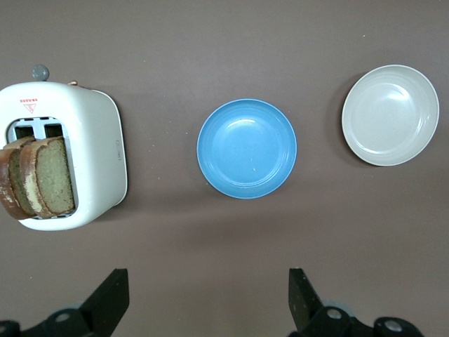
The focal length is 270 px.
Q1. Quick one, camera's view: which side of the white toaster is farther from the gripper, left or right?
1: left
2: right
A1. 1: left

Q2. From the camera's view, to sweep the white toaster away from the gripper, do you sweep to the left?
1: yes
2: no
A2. 1: yes

